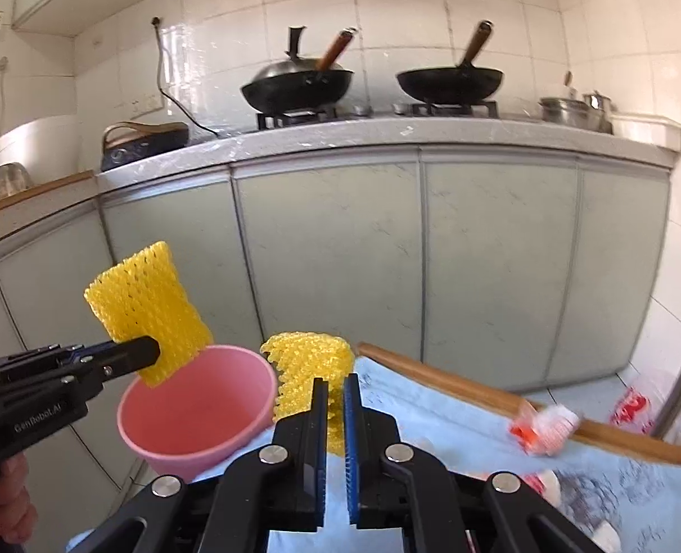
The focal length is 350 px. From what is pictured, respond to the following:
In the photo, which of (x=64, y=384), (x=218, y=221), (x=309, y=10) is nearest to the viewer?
(x=64, y=384)

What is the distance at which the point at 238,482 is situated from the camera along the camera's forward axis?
0.066 m

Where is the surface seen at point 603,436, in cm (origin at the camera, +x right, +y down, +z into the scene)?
(28.9, 16.7, 26.5)

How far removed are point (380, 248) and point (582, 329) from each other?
651 millimetres

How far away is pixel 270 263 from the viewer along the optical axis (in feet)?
2.545

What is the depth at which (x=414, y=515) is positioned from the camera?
0.058 metres

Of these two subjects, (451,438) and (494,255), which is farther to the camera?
(494,255)

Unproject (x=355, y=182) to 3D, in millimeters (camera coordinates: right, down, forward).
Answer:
(32, -193, 697)

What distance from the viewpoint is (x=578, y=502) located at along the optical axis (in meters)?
0.211

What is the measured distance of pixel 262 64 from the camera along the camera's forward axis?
3.549ft

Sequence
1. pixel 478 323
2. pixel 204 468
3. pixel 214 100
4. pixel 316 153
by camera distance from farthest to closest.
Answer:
pixel 214 100 → pixel 478 323 → pixel 316 153 → pixel 204 468

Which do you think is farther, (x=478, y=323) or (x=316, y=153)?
(x=478, y=323)

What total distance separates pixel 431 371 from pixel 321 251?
0.420 metres

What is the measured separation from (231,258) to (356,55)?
2.836 ft

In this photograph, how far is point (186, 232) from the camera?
29.48 inches

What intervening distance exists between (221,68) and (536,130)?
1091mm

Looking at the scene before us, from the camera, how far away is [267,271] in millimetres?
783

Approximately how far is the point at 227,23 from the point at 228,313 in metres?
1.090

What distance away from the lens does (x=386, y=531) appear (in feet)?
0.765

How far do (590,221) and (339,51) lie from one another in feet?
2.329

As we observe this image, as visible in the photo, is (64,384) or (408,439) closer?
(64,384)

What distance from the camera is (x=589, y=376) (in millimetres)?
889

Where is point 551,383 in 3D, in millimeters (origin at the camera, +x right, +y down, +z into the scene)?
(662, 323, 898)
